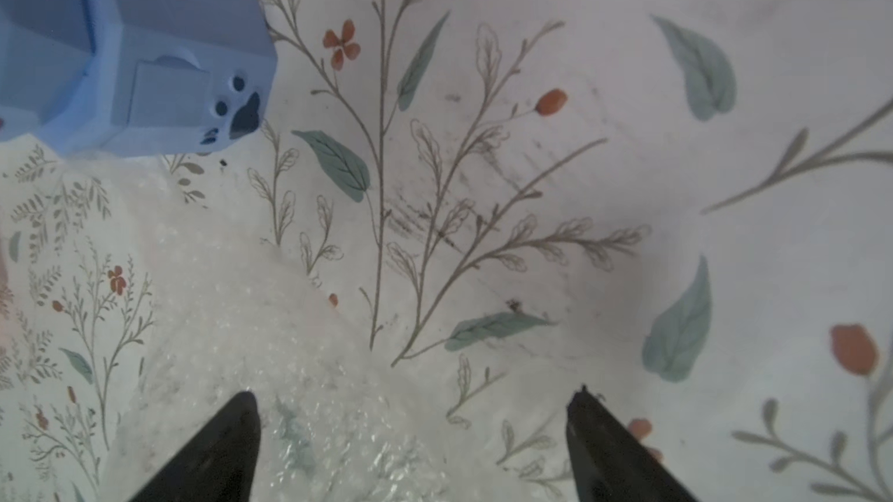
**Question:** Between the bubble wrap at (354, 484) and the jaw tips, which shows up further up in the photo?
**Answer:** The jaw tips.

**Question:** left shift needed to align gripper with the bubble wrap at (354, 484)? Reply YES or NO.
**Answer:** YES.

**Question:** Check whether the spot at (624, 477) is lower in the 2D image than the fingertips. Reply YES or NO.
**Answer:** YES.

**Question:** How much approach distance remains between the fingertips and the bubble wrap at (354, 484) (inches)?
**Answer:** 1.0

